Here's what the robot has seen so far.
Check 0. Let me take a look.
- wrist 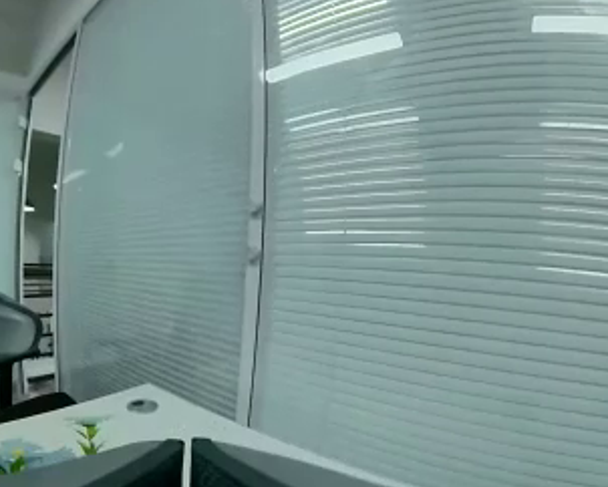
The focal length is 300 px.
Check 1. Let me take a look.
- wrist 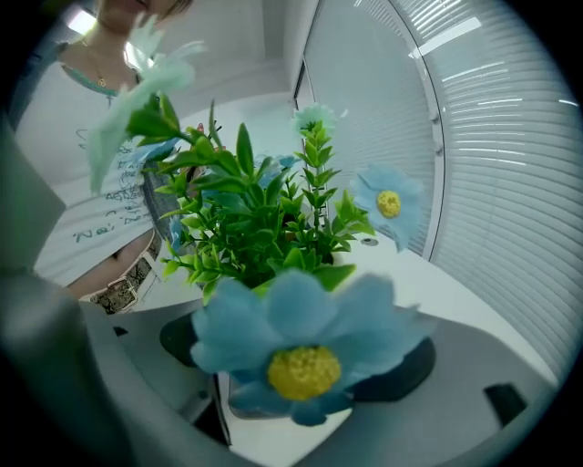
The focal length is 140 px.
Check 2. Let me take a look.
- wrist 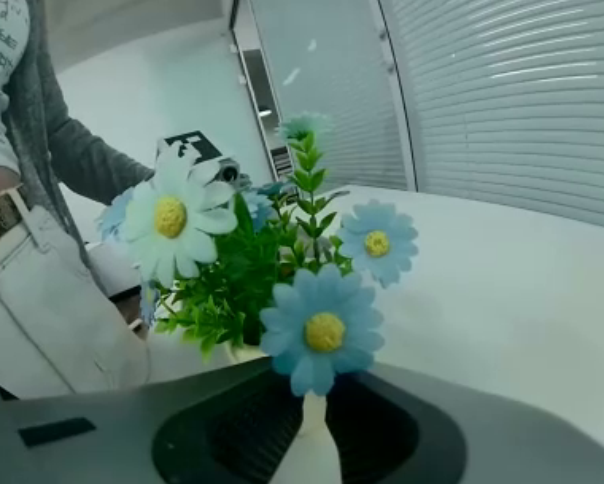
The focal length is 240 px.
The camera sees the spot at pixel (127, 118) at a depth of 1.938 metres.
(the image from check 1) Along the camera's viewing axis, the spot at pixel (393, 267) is 0.333 metres out.
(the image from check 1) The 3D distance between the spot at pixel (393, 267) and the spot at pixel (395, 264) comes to 0.016 metres.
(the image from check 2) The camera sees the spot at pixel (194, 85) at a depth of 2.023 metres.
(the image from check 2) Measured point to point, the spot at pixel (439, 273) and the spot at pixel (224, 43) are 2.812 metres apart.
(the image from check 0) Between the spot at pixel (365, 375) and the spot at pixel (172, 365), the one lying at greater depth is the spot at pixel (172, 365).
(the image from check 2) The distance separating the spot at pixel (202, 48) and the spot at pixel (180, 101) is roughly 0.581 metres.
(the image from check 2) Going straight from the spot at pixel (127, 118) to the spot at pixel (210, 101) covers 0.845 metres.
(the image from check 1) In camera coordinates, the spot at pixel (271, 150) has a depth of 1.975 metres.
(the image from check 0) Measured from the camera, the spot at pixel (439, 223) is 0.512 metres away.
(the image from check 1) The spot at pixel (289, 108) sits 1.734 metres from the camera.
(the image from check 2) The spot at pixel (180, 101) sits 2.032 metres from the camera.
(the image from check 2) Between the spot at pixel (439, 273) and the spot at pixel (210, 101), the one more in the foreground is the spot at pixel (439, 273).
